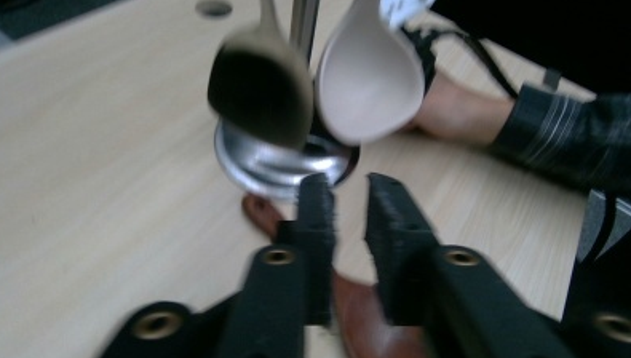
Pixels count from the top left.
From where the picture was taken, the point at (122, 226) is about 11.1 in away.
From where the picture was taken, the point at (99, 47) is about 15.6 in away.
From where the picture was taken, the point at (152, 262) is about 10.6 in away.
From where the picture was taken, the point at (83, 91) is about 14.1 in away.
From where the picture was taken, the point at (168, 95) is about 14.6 in away.
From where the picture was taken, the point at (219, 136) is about 13.6 in away.
